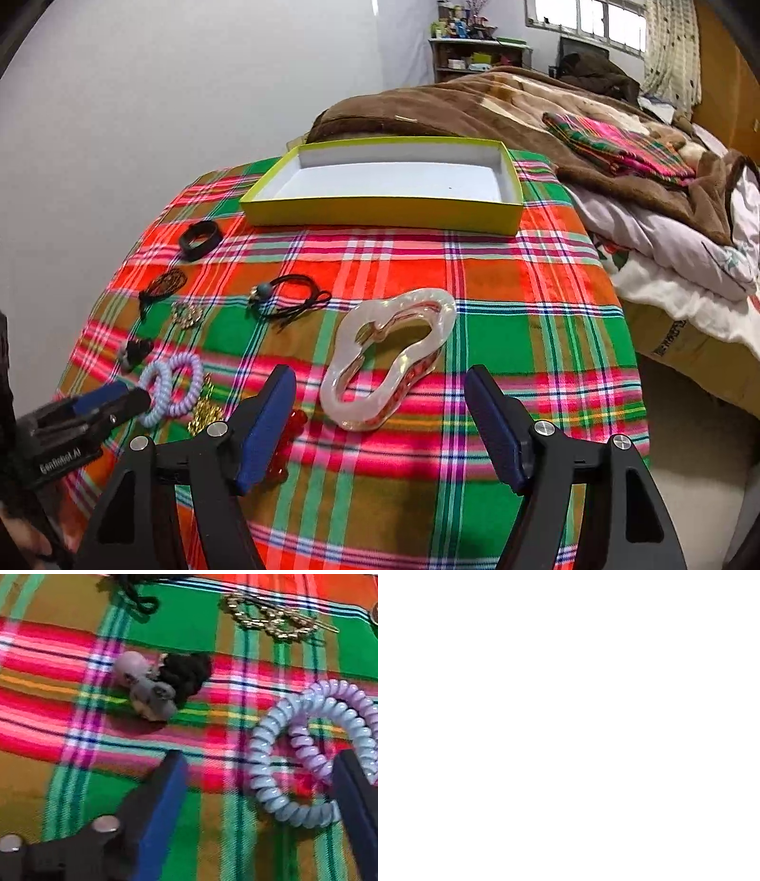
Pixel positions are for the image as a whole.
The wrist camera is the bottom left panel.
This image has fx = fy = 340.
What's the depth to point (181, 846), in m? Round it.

Roughly 0.12 metres.

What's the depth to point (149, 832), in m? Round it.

Roughly 0.08 metres.

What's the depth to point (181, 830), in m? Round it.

Roughly 0.12 metres.

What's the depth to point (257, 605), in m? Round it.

Roughly 0.17 metres.

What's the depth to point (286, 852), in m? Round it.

Roughly 0.12 metres.

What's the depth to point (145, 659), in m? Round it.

Roughly 0.15 metres.

